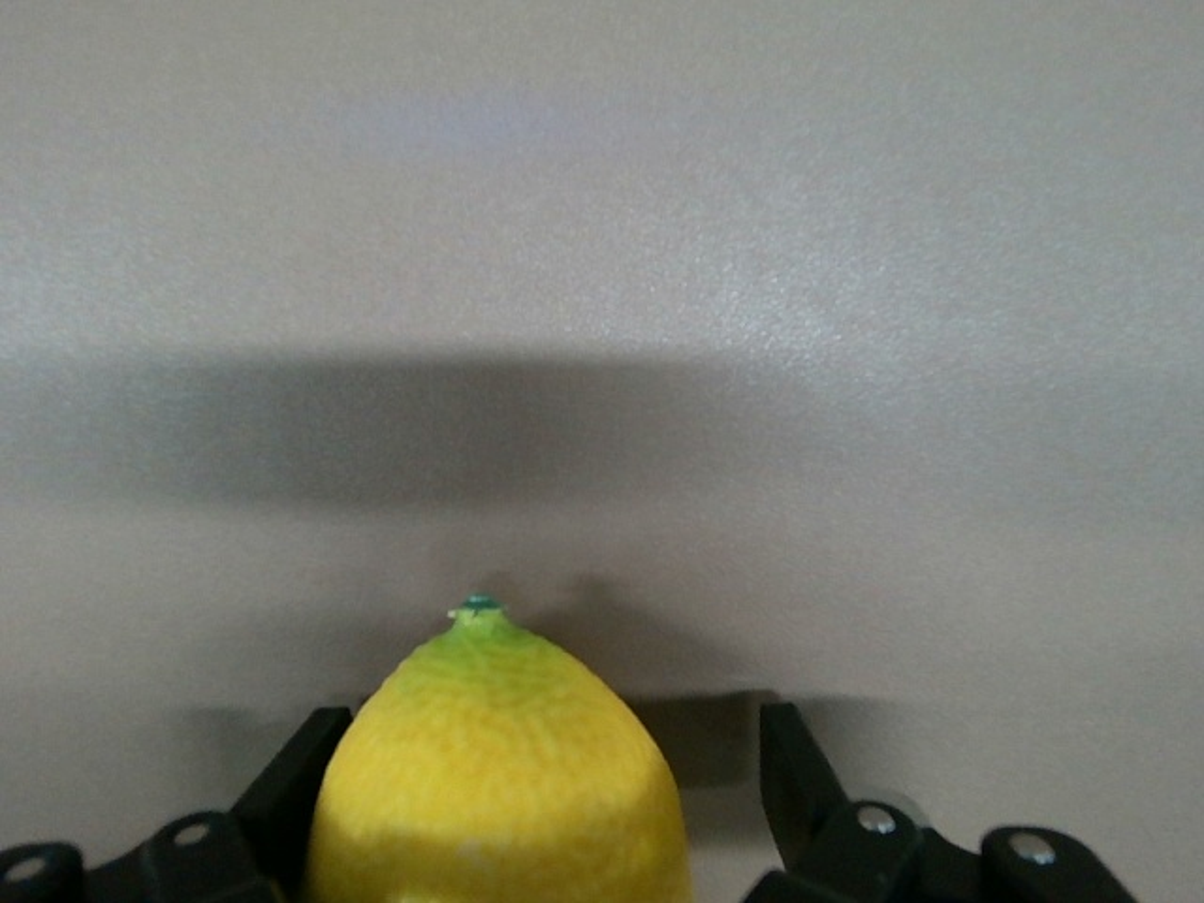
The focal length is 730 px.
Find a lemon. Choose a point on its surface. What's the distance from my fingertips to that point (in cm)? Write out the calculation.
Where the fingertips would meet: at (558, 719), depth ≈ 16.4 cm
Lemon: at (491, 779), depth ≈ 10.7 cm
Ahead = object depth − fingertip depth = 10.7 − 16.4 = -5.7 cm
Right of the fingertips ≈ -0.6 cm
Down from the fingertips ≈ -1.2 cm
Total distance = √(ahead² + right² + down²) = √((-5.7)² + (-0.6)² + (-1.2)²) = 5.9 cm
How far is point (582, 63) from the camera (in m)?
0.129
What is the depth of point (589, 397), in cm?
13.8
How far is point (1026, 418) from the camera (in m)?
0.137
